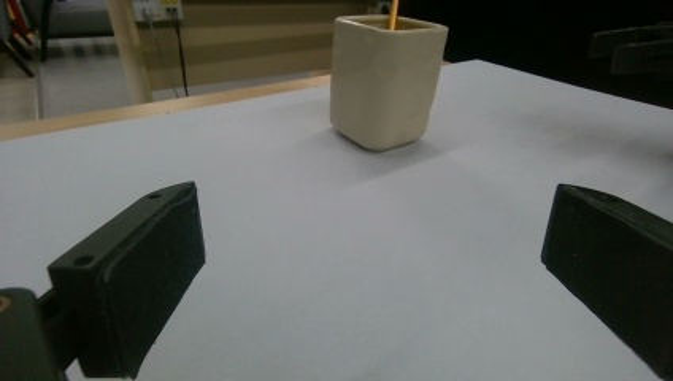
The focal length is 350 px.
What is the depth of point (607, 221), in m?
0.073
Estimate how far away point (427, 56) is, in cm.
29.0
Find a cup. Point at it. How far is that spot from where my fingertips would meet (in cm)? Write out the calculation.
Where the fingertips would meet: pixel (367, 210), depth: about 11.2 cm
Cup: pixel (388, 78), depth: about 28.3 cm
Forward = object depth - fingertip depth = 28.3 - 11.2 = 17.1 cm
Right of the fingertips: about 3.3 cm
Down from the fingertips: about -9.8 cm
Distance = sqrt(forward^2 + right^2 + down^2) = sqrt(17.1^2 + 3.3^2 + (-9.8)^2) = 20.0 cm
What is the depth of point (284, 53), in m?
1.673
